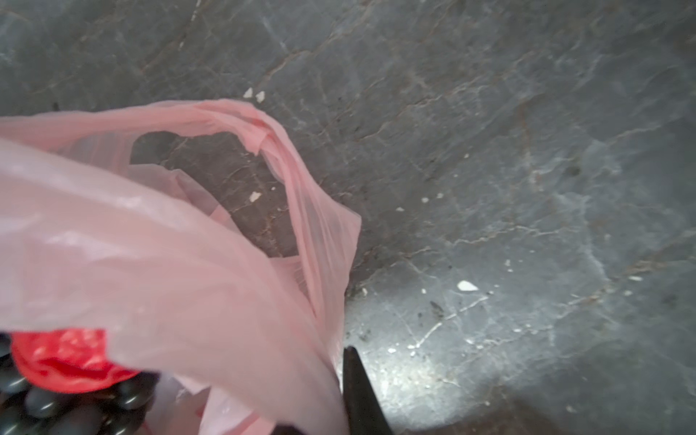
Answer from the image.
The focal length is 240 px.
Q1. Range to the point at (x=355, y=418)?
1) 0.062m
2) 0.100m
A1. 1

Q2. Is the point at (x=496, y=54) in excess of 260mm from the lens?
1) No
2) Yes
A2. 1

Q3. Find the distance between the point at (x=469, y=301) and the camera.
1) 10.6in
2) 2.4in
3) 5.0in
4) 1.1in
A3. 3

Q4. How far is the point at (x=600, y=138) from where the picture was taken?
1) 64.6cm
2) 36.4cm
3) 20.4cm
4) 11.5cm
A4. 4

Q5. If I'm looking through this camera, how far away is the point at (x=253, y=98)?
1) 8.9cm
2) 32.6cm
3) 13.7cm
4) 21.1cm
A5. 3

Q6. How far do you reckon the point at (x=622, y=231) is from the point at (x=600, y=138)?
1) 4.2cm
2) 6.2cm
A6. 1

